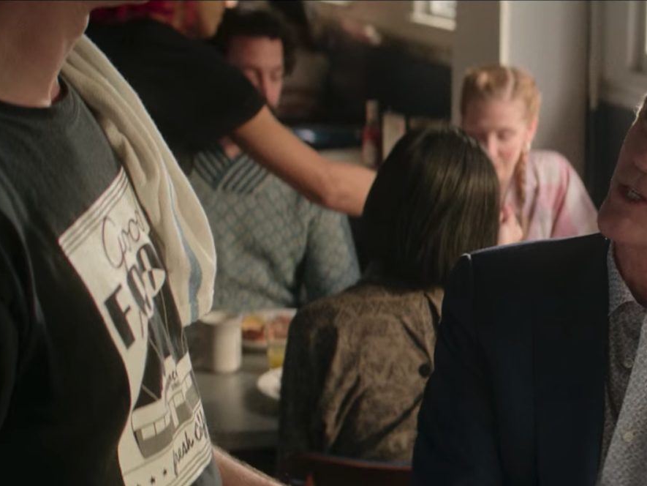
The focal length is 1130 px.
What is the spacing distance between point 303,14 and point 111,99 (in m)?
3.56

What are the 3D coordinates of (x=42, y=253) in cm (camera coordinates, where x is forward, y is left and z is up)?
(80, 20, -1)

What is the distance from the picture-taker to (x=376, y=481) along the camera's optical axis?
1888 mm

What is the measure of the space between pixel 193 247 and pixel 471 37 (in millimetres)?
3048

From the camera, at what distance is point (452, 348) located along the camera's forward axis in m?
1.50

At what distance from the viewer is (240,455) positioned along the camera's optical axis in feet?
7.98

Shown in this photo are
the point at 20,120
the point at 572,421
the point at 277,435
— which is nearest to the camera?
the point at 20,120

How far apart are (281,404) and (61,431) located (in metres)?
1.44

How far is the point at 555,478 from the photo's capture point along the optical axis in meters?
1.42

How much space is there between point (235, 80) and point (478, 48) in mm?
1674

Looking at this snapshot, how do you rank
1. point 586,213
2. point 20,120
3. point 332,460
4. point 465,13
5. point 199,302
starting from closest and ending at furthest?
point 20,120
point 199,302
point 332,460
point 586,213
point 465,13

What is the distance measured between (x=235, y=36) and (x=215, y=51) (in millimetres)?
1203

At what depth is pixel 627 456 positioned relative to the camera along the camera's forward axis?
1.42 meters

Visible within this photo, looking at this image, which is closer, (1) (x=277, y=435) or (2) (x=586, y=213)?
(1) (x=277, y=435)

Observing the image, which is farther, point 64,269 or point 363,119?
point 363,119

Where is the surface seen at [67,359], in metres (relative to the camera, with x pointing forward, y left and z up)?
(0.82, 0.19, -0.08)

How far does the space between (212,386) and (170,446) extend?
63.9 inches

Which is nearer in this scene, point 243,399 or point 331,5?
point 243,399

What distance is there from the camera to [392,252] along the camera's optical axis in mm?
2241

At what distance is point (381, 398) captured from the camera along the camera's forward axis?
7.10 feet

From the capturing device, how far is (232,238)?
3.44 meters

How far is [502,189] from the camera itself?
3.16 metres

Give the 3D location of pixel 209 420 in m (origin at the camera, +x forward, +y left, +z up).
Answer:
(2.35, 0.24, -0.37)
